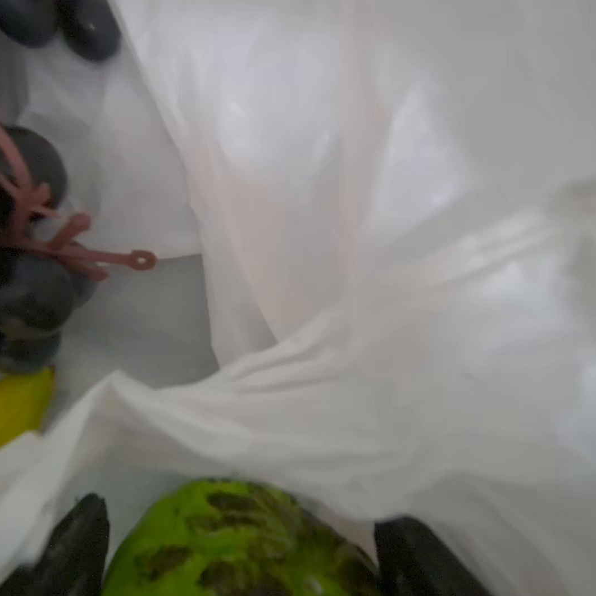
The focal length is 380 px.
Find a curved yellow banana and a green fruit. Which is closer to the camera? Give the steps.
Curved yellow banana: pixel (3, 410), depth ~ 10.5 cm
Green fruit: pixel (228, 562), depth ~ 6.8 cm
Comparison: 6.8 < 10.5
Answer: green fruit
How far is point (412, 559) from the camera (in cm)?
7.4
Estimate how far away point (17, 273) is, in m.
0.082
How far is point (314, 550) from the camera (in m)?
0.075
